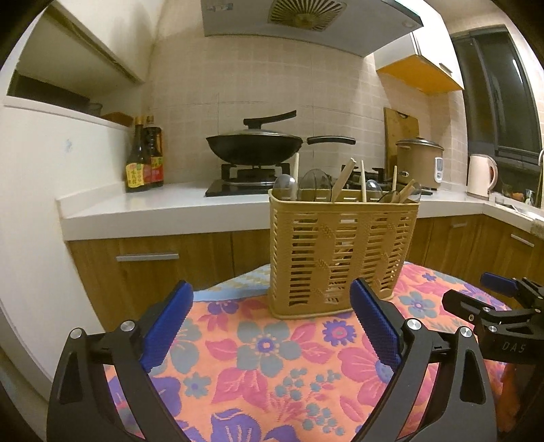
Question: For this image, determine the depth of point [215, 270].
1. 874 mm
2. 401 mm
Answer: 2

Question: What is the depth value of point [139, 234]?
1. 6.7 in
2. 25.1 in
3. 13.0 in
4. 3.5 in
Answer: 3

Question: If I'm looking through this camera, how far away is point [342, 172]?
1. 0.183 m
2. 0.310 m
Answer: 1

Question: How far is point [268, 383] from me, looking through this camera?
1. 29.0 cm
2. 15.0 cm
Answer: 2

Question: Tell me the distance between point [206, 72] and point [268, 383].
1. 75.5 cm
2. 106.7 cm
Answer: 2

